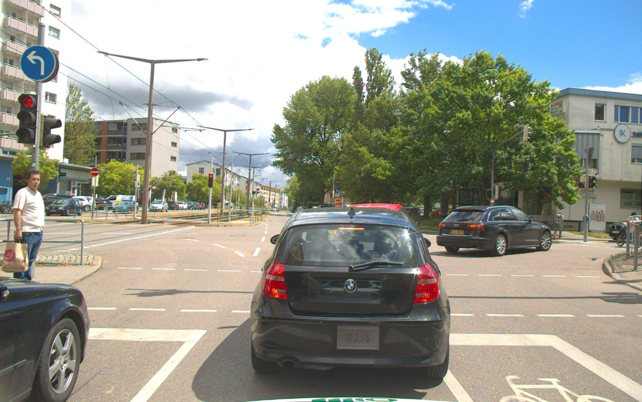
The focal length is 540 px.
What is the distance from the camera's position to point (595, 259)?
48.7 feet

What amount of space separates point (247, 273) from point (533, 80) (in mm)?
30077

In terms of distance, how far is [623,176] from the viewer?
43108 mm

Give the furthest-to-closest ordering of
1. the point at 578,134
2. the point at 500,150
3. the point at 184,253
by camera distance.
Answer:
the point at 578,134
the point at 500,150
the point at 184,253

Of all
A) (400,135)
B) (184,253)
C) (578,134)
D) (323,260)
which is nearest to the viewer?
(323,260)

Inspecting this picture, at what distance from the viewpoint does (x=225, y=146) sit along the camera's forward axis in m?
62.8

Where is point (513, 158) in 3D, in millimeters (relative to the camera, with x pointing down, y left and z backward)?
(-2397, -11947, -34373)

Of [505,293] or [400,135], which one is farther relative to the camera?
[400,135]

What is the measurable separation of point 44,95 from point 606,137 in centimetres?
6528

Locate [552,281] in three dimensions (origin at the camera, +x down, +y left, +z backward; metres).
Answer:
(1.56, -4.45, -10.60)

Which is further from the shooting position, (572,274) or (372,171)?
(372,171)

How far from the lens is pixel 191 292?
8.77m

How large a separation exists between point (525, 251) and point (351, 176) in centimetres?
3402

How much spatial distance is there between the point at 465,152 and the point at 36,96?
2173 inches

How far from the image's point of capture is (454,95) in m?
37.1

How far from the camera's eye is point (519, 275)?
11.4 meters

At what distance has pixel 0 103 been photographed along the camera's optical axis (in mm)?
64293

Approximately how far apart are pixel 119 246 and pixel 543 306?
13364 millimetres

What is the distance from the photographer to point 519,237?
55.0ft

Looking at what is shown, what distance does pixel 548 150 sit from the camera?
3580cm

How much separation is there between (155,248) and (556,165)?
2899 centimetres

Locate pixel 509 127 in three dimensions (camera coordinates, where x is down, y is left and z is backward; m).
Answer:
(-5.21, -14.26, -42.09)

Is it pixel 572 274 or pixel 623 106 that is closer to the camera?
pixel 572 274
